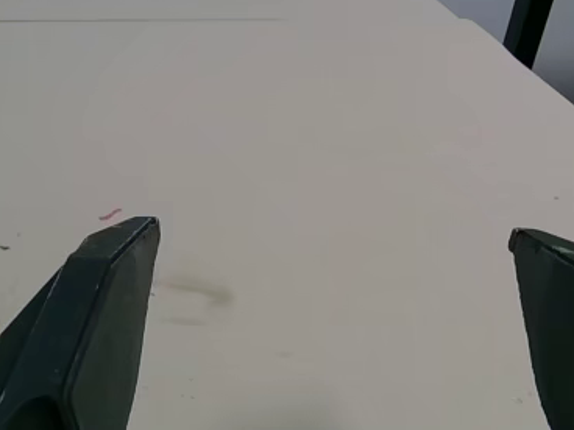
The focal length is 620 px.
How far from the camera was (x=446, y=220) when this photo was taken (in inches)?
10.12

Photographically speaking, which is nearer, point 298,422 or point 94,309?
point 94,309

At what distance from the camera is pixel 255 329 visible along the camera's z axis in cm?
20.3

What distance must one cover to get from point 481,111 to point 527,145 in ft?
0.125

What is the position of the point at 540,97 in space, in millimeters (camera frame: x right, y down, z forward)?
(149, -69, 358)

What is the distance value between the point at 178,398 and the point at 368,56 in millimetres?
276

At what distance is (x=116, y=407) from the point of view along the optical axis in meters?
0.098

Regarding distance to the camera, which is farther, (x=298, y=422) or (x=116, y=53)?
(x=116, y=53)

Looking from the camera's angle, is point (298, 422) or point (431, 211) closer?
point (298, 422)

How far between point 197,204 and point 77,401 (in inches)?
6.99

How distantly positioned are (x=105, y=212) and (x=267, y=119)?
10.6cm

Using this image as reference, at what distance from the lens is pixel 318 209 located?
0.846 feet

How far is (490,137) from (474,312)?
0.431ft

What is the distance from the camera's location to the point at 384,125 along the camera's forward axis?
0.319 meters

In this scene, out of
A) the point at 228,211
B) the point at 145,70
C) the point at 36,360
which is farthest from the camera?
the point at 145,70

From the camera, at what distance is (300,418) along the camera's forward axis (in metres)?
0.177

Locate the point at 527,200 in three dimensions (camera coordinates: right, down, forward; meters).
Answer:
(0.108, -0.007, 0.273)

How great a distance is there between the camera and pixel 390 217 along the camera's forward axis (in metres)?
0.256

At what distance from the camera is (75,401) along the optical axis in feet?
0.262

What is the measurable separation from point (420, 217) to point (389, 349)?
75 mm

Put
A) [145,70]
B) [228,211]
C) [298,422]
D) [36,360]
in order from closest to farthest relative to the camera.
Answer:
[36,360]
[298,422]
[228,211]
[145,70]

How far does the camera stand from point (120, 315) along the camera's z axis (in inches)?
3.98

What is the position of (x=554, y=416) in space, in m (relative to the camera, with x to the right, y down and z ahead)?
(0.045, 0.034, 0.104)
